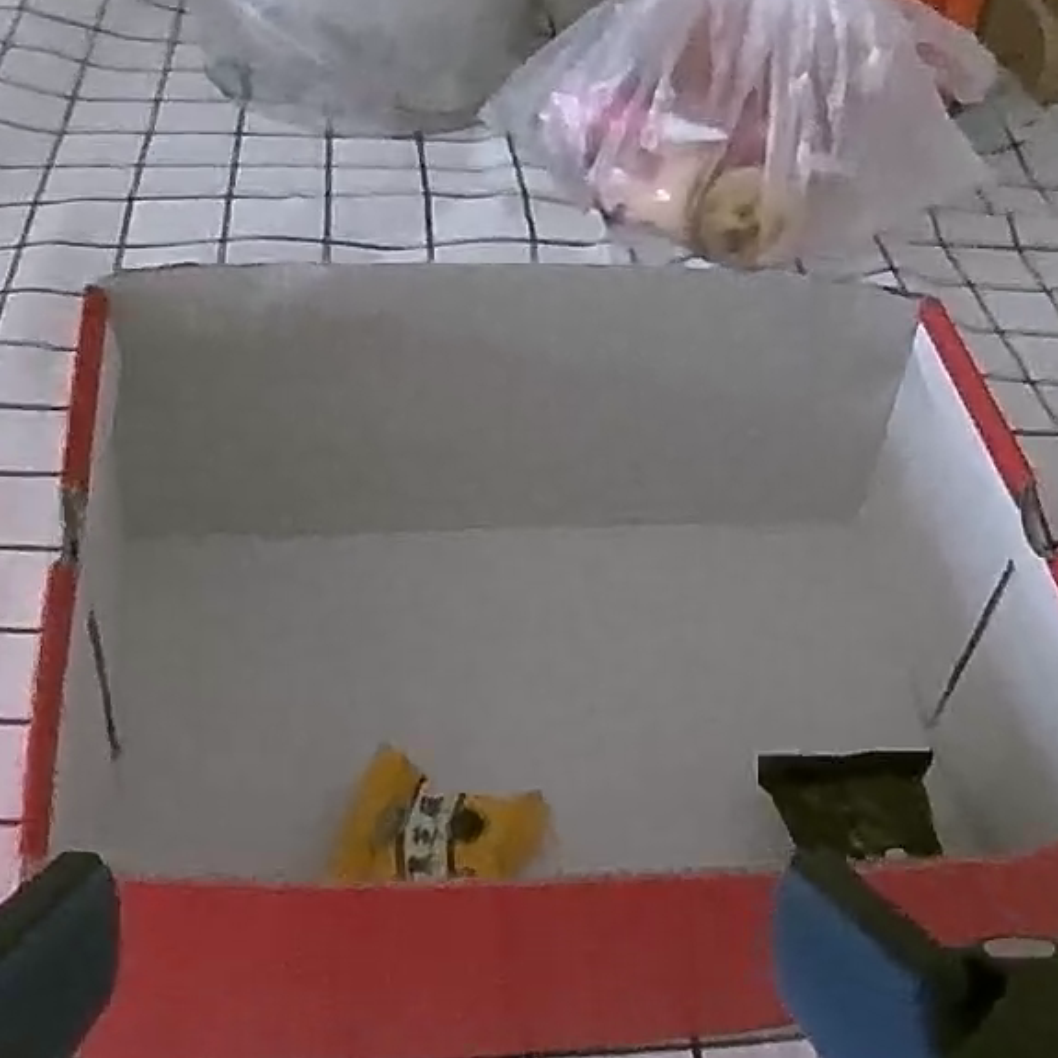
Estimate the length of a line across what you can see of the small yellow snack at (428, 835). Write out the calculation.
Physical size ≈ 5.2 cm
Endpoints: (350, 810), (525, 867)
Apparent size = √((525 - 350)² + (867 - 810)²) = 184 px
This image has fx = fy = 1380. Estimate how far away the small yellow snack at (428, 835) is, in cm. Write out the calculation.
Distance = focal length · physical size / apparent size = 1380 · 5.2 / 184 = 39.0 cm
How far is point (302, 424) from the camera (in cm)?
45.4
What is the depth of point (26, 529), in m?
0.479
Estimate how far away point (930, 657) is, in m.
0.446
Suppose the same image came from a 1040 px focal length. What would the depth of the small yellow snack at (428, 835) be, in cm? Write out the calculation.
Distance = focal length · physical size / apparent size = 1040 · 5.2 / 184 = 29.4 cm
